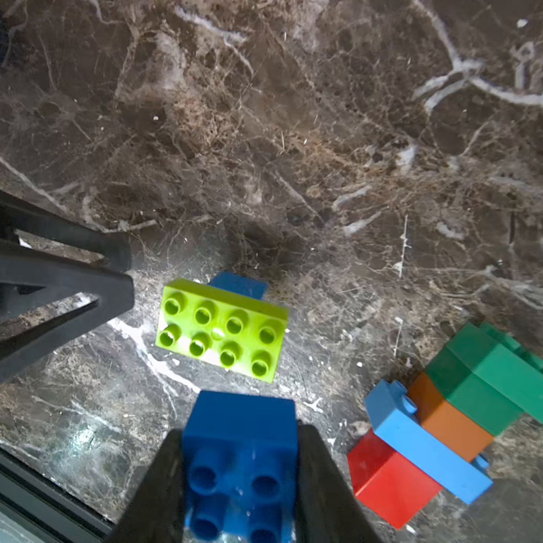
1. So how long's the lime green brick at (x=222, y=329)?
6.2 centimeters
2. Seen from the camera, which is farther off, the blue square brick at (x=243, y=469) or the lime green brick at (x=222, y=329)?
The lime green brick
